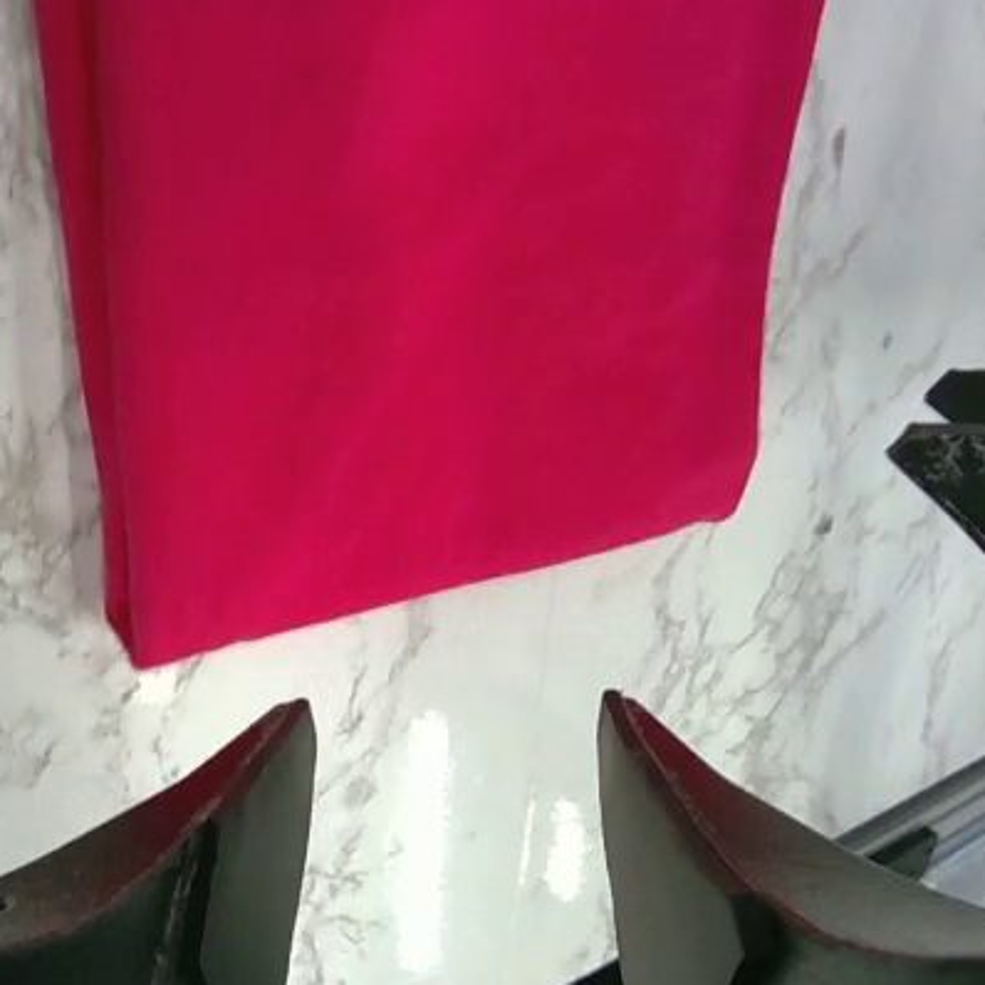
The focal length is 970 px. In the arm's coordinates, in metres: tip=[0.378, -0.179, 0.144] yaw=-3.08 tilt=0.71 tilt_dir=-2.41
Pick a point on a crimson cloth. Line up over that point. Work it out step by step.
Crimson cloth: at (417, 261)
Going straight down, the gripper lands at: (179, 493)
Gap right in the picture: about 0.070 m
Gap up in the picture: about 0.050 m
Picture right, in the arm's axes = (cos(yaw), sin(yaw)) = (cos(-3.08), sin(-3.08)) = (-0.998, -0.062)
Picture up, in the arm's axes = (-sin(yaw), cos(yaw)) = (0.062, -0.998)
Move = gap right * picture right + gap up * picture up = 0.070 * (-0.998, -0.062) + 0.050 * (0.062, -0.998) = (-0.067, -0.054) m
Goal = tip + move = (0.378, -0.179) + (-0.067, -0.054) = (0.311, -0.233) m
Length of the move = sqrt((-0.067)^2 + (-0.054)^2) = 0.086 m
Lined up before the move (within 0.02 m)? 0.086 >= 0.02, so no
